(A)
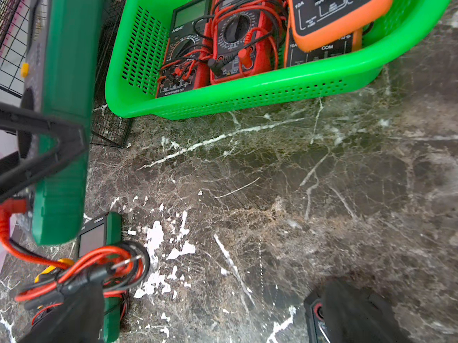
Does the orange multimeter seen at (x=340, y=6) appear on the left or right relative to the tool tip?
right
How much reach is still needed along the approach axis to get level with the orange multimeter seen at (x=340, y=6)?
156 millimeters
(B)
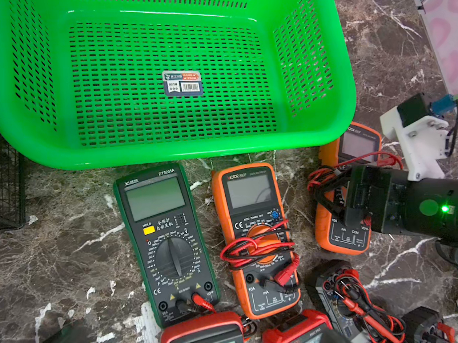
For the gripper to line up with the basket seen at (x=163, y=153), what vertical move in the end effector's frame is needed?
up: 25 millimeters
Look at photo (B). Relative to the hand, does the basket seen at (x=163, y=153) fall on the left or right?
left
